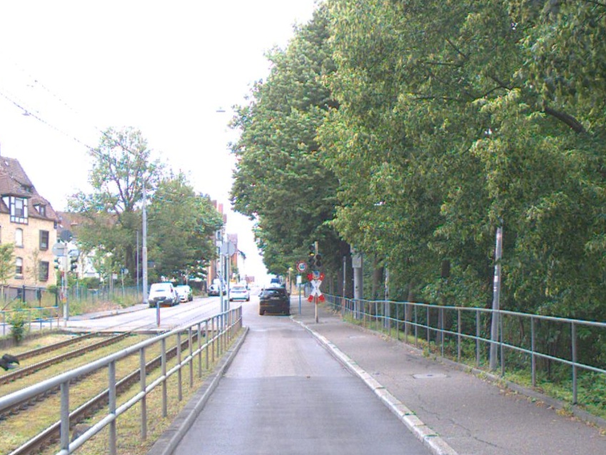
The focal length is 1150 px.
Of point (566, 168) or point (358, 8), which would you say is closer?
point (566, 168)

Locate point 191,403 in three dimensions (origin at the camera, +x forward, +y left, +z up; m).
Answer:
(14.32, 1.38, -2.09)

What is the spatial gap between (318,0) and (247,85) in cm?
5015

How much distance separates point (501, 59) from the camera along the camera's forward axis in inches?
522

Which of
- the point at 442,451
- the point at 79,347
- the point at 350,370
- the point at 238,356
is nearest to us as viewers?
the point at 442,451

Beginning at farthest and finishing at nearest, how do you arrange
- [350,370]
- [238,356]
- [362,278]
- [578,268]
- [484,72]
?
[362,278] > [238,356] > [350,370] > [578,268] > [484,72]

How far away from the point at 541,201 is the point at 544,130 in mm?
783

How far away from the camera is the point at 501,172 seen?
11872mm

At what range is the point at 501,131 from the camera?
45.0 ft

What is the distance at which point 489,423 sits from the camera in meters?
11.8

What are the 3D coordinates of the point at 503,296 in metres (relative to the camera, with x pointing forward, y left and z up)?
(20.23, -3.53, -1.16)

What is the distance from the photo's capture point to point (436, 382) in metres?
16.9

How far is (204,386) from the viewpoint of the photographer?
54.8 feet

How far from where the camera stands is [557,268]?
14.6 m

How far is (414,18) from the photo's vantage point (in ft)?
45.8

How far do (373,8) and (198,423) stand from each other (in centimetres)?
548

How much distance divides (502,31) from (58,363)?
2292 cm

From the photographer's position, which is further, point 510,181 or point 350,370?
point 350,370

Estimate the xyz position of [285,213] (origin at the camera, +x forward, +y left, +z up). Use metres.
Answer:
(48.83, 0.77, 0.55)

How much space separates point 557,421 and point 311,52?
3385 cm

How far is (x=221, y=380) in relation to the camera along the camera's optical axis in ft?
60.6

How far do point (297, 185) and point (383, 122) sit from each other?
27228 mm

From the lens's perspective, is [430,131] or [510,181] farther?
[430,131]
